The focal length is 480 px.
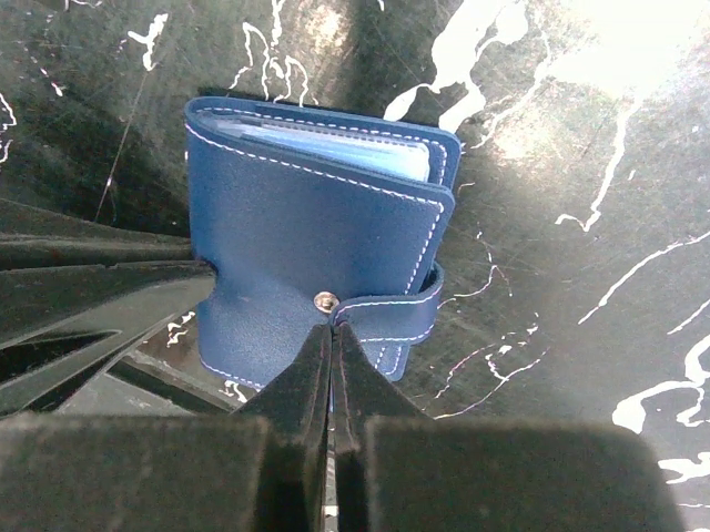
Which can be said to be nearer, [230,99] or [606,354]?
[230,99]

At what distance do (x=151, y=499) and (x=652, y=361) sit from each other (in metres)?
0.191

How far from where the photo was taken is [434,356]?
0.189m

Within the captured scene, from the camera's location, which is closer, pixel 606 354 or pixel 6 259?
pixel 6 259

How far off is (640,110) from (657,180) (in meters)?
0.022

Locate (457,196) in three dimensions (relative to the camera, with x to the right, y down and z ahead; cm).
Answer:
(3.0, -2.1, 14.5)

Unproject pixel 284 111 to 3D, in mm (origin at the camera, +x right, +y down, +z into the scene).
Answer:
(-19, -42, 131)

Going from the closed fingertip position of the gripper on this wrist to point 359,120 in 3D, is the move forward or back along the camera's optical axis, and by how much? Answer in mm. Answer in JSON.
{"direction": "back", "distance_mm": 19}

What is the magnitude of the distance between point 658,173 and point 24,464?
0.151 m

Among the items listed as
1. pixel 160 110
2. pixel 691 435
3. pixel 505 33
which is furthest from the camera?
pixel 691 435

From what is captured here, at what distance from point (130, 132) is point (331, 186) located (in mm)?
67

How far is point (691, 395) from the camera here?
184mm

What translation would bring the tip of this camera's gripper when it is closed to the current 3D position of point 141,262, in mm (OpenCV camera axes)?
(-61, -22, 1)

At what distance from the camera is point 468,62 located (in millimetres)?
121

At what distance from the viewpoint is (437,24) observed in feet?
0.383

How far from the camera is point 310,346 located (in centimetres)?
11.9

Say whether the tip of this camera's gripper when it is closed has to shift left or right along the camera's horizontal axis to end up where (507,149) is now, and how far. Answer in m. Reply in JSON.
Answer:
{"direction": "right", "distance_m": 0.049}

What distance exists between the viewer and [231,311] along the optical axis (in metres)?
0.168

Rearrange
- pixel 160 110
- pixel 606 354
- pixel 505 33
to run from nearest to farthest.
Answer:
pixel 505 33 → pixel 160 110 → pixel 606 354

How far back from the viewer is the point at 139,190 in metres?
0.157

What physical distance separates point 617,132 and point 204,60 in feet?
0.364

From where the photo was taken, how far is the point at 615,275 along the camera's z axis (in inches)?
6.10

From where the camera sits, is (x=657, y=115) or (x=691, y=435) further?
(x=691, y=435)

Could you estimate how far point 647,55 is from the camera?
0.379 feet

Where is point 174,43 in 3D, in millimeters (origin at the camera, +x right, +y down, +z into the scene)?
(-48, -59, 126)

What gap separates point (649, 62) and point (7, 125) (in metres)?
0.183

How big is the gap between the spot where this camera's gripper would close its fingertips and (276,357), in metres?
0.037
